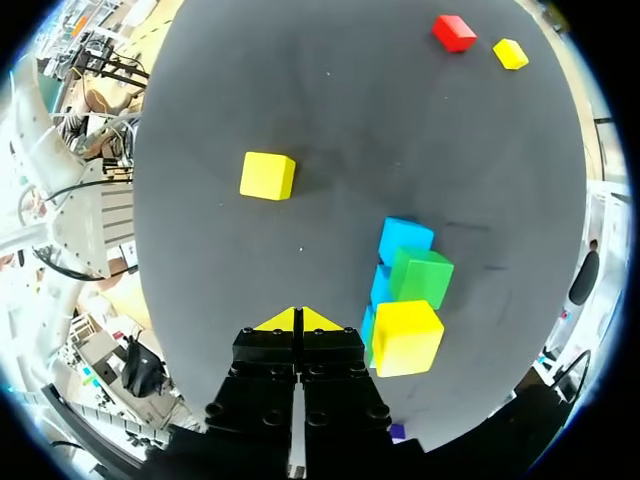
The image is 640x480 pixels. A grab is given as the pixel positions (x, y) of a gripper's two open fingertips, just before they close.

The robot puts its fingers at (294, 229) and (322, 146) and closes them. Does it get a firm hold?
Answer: No

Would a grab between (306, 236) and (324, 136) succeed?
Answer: No

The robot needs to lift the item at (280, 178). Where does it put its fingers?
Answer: [[240, 168], [309, 188]]

